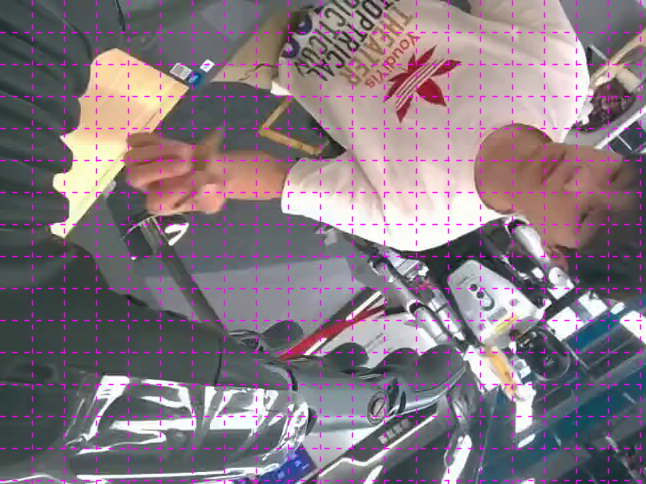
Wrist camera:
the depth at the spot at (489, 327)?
1.79 m
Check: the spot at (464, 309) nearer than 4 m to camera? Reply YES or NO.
YES
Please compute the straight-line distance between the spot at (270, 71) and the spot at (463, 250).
1.29 m
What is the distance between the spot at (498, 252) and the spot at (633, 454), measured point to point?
0.98 m
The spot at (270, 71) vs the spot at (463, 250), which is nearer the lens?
the spot at (270, 71)
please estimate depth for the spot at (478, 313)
1.81 m
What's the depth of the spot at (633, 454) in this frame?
1.65 m
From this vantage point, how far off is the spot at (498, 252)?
1.89 m
